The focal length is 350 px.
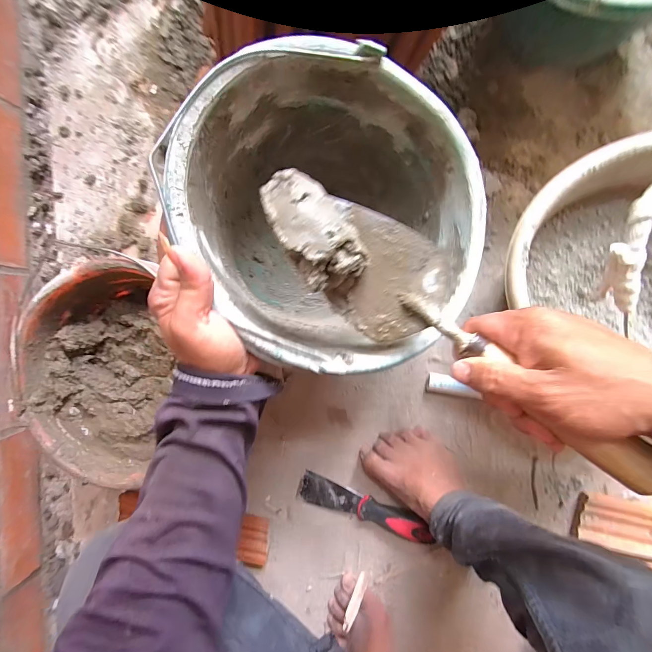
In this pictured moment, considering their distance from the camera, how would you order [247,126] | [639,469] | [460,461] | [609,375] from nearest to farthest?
[609,375], [639,469], [247,126], [460,461]

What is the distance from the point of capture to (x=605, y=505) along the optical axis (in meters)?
0.462

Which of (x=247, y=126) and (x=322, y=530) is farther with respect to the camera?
(x=322, y=530)

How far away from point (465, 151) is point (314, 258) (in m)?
0.196

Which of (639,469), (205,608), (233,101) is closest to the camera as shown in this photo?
(639,469)

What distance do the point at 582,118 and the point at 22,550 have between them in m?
1.006

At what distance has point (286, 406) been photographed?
518 millimetres

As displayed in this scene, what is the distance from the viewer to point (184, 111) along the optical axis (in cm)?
25.0

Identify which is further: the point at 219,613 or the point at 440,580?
the point at 440,580

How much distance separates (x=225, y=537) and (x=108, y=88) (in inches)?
24.85

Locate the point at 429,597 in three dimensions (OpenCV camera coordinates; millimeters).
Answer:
(150, 392, 510)

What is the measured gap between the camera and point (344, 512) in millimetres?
515

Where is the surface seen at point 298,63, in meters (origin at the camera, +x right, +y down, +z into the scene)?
(-0.022, -0.212, 0.285)

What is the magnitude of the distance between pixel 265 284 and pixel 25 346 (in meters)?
0.273

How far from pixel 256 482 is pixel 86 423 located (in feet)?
0.786

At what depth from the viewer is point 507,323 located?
22.4 cm

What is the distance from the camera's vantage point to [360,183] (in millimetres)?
418

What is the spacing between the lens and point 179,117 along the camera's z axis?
24.9 cm

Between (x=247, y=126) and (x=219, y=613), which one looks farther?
(x=247, y=126)

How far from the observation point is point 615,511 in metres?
0.460

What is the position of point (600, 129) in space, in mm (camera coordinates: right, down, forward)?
(351, -251, 450)

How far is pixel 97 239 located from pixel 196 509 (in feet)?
1.547

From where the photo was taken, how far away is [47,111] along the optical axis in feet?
1.799
